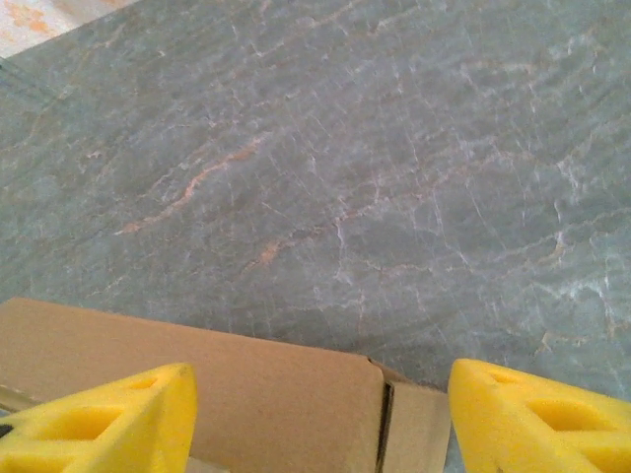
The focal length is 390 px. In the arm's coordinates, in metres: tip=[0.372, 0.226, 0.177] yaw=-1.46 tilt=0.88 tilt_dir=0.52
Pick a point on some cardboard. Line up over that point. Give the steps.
Cardboard: pixel (314, 401)
Where the gripper would land: (355, 376)
Offset right in the image ≈ -0.011 m
Offset up in the image ≈ -0.007 m
Image right, in the arm's axes = (cos(yaw), sin(yaw)) = (cos(-1.46), sin(-1.46)) = (0.111, -0.994)
Image up, in the arm's axes = (-sin(yaw), cos(yaw)) = (0.994, 0.111)
Move = offset right * image right + offset up * image up = -0.011 * (0.111, -0.994) + (-0.007) * (0.994, 0.111) = (-0.008, 0.010) m
Target = tip + move = (0.372, 0.226) + (-0.008, 0.010) = (0.364, 0.236) m
Distance to move = sqrt((-0.008)^2 + 0.010^2) = 0.013 m
Lined up to begin with (within 0.02 m)? 0.013 < 0.02, so yes
